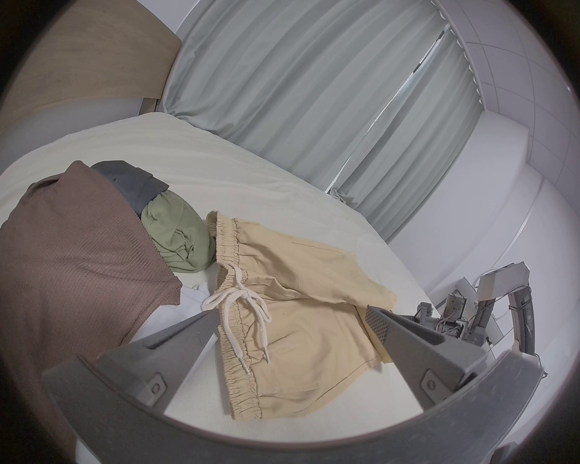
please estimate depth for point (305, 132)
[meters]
0.998 m
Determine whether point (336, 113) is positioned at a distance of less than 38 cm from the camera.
no
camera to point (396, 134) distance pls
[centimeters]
105.1 cm
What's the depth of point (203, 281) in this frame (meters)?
0.190 m
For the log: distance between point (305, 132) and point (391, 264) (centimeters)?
102.9 cm
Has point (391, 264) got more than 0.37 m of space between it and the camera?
yes
